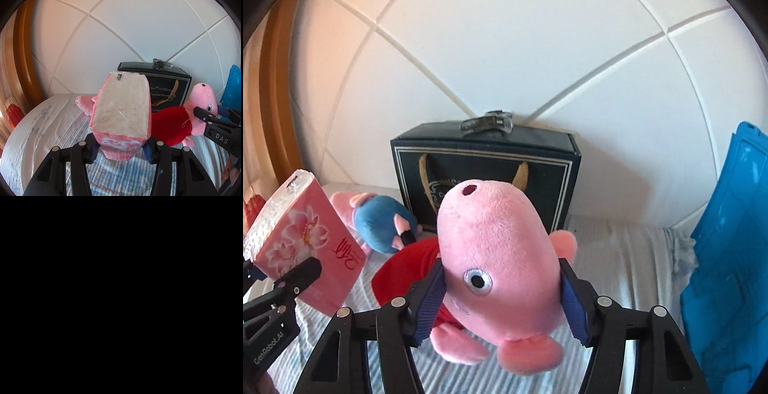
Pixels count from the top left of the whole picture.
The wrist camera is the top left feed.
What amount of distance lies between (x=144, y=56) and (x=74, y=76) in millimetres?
369

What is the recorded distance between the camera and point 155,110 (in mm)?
351

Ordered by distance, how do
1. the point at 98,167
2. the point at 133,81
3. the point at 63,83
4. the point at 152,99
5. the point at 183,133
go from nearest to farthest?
the point at 133,81 < the point at 183,133 < the point at 98,167 < the point at 152,99 < the point at 63,83

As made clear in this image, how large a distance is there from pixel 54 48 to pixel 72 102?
33.5cm

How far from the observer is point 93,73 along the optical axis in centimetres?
42.9

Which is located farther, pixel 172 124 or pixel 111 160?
pixel 111 160

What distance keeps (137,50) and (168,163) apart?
398 millimetres

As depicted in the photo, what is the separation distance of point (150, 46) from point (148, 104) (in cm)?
35.6

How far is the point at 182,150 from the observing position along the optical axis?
61mm

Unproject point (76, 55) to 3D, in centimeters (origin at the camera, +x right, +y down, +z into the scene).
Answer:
(-21.7, -22.9, 38.0)

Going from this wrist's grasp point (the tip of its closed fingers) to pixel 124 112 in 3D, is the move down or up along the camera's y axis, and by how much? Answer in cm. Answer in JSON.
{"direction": "up", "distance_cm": 2.6}

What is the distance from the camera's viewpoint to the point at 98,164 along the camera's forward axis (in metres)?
0.20

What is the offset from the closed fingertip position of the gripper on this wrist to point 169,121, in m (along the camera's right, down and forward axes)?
(0.096, 0.004, 0.029)

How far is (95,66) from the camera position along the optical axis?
0.41 meters

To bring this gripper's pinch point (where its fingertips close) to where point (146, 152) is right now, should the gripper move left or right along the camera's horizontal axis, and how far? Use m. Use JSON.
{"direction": "right", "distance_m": 0.025}

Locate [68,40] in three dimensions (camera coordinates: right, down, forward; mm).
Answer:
(-255, -305, 332)

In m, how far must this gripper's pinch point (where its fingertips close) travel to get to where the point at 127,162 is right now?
0.15

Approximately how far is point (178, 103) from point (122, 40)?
34.8 centimetres

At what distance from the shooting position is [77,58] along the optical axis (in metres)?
0.39

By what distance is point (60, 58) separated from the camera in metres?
0.39

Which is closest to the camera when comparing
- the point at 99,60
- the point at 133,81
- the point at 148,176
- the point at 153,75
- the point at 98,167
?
the point at 133,81

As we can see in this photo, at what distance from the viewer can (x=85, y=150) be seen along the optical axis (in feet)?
0.23

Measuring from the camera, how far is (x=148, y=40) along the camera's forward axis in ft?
1.03

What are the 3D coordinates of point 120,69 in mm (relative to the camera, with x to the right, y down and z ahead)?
(2, -103, 284)

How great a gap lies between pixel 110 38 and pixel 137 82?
343 millimetres

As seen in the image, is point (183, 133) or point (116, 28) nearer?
point (183, 133)
